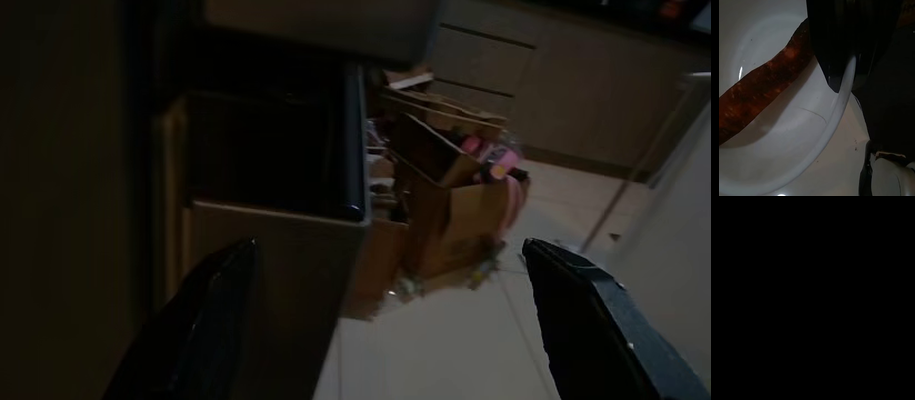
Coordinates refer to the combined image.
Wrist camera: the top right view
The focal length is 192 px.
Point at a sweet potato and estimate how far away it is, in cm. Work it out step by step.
Pixel: (748, 95)
Edge pixels: (744, 76), (769, 104)
Size in the image = √((769 − 744)² + (104 − 76)²) = 38 px
Actual size ≈ 2.7 cm
Depth = focal length × actual size / size in the image = 192 × 2.7 / 38 = 13.6 cm
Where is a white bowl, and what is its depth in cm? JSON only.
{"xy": [762, 136], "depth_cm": 14.0}
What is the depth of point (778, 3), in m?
0.139
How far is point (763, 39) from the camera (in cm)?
15.5
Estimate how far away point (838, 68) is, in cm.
7.6
